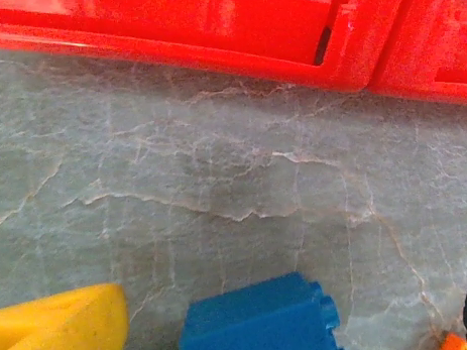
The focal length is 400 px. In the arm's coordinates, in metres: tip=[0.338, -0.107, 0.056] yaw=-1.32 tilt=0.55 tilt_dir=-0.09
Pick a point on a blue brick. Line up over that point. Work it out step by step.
Blue brick: at (262, 343)
Where the gripper would land: (267, 266)
Gap right in the picture: about -0.005 m
Gap up in the picture: about -0.013 m
Picture right, in the arm's axes = (cos(yaw), sin(yaw)) = (cos(-1.32), sin(-1.32)) = (0.248, -0.969)
Picture up, in the arm's axes = (-sin(yaw), cos(yaw)) = (0.969, 0.248)
Move = gap right * picture right + gap up * picture up = -0.005 * (0.248, -0.969) + (-0.013) * (0.969, 0.248) = (-0.014, 0.002) m
New position = tip + move = (0.338, -0.107) + (-0.014, 0.002) = (0.324, -0.105) m
Distance to move = sqrt((-0.014)^2 + 0.002^2) = 0.014 m
Lined up before moving (within 0.02 m)? 0.014 < 0.02, so yes
